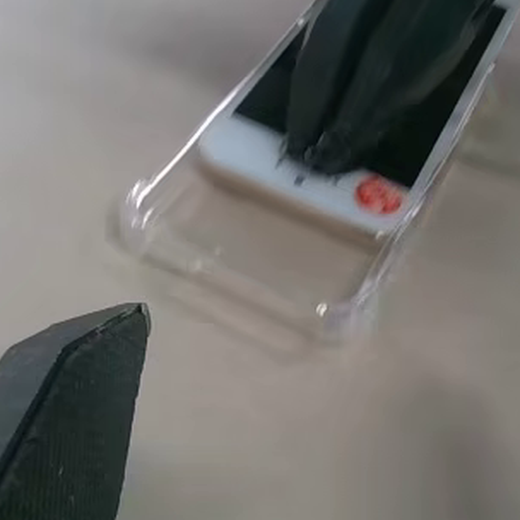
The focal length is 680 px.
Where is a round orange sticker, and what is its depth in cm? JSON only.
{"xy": [375, 194], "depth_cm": 15.9}
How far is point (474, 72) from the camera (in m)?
0.184
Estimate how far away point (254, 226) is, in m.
0.156
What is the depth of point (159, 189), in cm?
15.9
